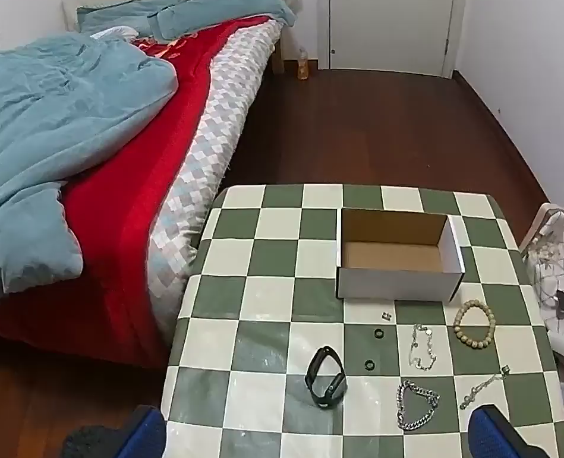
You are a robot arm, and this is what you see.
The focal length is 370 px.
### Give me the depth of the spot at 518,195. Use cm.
136.0 centimetres, roughly.

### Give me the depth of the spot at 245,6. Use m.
Depth: 1.759 metres.

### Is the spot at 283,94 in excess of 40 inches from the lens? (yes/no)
Yes.

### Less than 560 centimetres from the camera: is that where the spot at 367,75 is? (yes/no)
Yes.

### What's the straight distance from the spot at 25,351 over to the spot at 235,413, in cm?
Around 103.8 centimetres.

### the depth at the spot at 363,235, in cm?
Close to 59.5 centimetres.

